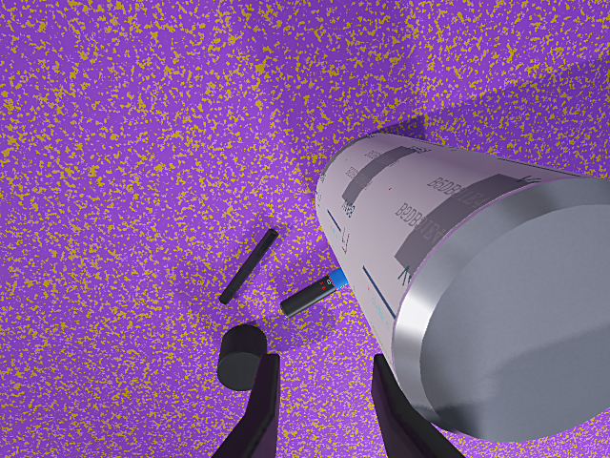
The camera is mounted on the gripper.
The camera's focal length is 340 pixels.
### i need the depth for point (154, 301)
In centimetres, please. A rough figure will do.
About 19 cm.

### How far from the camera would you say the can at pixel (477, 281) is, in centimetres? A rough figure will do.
The can at pixel (477, 281) sits about 6 cm away.

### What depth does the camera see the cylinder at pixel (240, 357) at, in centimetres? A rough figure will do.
The cylinder at pixel (240, 357) sits about 18 cm away.

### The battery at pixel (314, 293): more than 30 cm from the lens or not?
no

